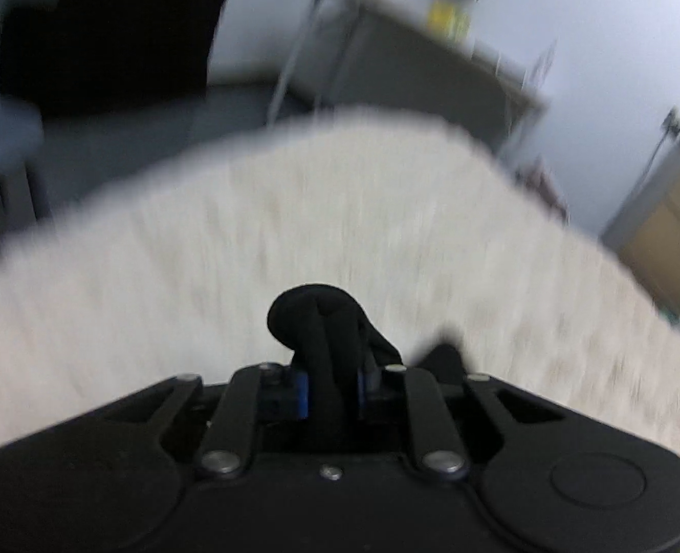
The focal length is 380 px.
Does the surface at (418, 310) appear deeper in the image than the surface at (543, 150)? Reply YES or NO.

NO

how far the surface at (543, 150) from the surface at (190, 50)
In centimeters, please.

I get 151.3 cm.

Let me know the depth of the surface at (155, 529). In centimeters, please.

3.8 cm.

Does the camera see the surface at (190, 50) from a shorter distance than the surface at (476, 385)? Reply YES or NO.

NO

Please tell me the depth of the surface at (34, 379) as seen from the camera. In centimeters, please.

19.8 cm, roughly.

